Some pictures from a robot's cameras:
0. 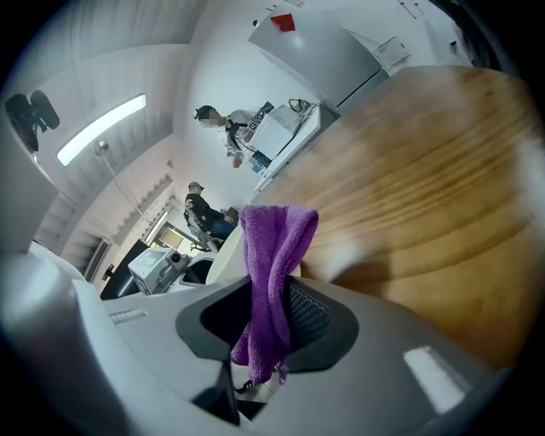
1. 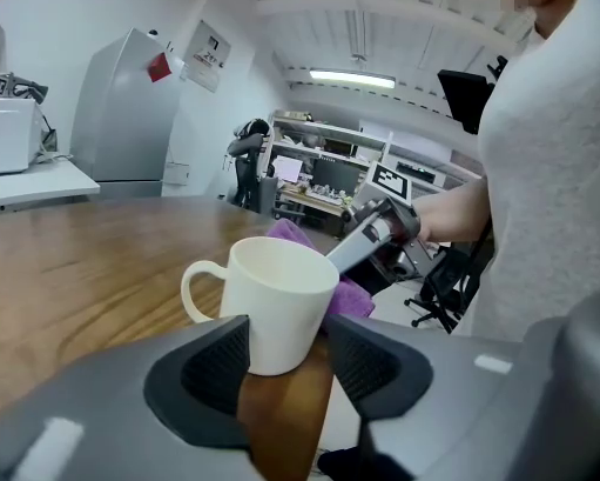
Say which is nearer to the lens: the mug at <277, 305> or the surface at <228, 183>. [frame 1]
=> the mug at <277, 305>
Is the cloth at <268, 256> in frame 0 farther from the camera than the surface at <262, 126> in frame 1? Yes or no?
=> no
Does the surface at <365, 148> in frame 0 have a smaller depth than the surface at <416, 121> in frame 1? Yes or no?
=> yes
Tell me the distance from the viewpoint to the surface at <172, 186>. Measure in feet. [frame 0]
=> 12.8 ft
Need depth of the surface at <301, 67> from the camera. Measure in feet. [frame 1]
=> 8.1 ft
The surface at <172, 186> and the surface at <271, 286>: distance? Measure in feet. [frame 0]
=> 17.4 ft
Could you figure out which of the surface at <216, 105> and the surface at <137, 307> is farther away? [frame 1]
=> the surface at <216, 105>
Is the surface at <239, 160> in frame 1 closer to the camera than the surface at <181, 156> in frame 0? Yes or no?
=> yes
